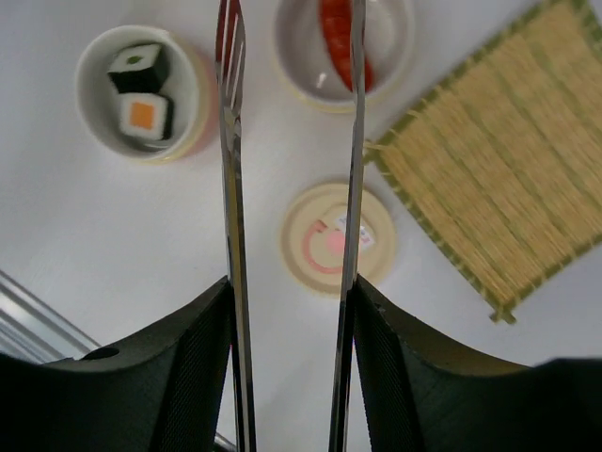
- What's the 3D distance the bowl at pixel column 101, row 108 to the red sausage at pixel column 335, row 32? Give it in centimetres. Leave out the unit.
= 21.4
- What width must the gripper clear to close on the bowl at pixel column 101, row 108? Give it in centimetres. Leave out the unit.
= 11.6
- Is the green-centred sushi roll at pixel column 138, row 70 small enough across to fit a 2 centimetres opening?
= No.
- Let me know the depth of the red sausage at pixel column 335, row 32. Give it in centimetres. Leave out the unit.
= 28.9
